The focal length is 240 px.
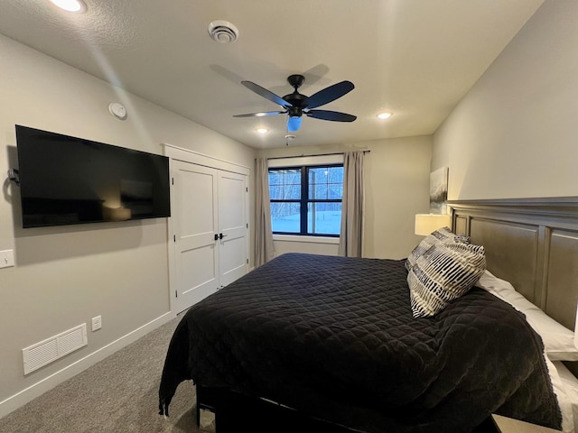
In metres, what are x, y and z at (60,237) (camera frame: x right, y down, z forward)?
(-1.84, 0.17, 1.94)

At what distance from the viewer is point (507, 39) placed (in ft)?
5.24

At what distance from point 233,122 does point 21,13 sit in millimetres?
2049

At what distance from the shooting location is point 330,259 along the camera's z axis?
2.82 m

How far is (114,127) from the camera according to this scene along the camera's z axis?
7.62 ft

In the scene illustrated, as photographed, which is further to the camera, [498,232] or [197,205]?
[197,205]

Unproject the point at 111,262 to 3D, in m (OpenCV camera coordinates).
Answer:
(-1.71, 0.45, 2.32)

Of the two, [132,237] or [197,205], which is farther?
[197,205]

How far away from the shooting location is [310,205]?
16.0ft

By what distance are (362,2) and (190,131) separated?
258 centimetres

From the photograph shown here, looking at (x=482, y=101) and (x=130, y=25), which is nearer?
(x=130, y=25)

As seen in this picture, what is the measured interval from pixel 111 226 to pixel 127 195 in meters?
0.34

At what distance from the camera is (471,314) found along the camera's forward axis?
1163 millimetres

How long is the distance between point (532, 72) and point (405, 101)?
1332 millimetres

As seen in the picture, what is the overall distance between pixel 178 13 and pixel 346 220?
141 inches

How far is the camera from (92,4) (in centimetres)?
136

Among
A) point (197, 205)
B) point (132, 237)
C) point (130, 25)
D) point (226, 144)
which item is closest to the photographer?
point (130, 25)

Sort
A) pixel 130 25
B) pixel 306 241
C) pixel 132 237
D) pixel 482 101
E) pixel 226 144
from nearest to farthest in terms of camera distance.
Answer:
pixel 130 25
pixel 482 101
pixel 132 237
pixel 226 144
pixel 306 241

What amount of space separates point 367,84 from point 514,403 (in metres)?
2.39

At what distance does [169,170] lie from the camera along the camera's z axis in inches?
114

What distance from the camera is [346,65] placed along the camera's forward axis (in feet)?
6.38

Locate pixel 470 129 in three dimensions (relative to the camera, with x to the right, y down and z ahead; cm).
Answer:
(170, -81, 225)

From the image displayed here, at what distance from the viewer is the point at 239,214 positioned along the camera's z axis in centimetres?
446
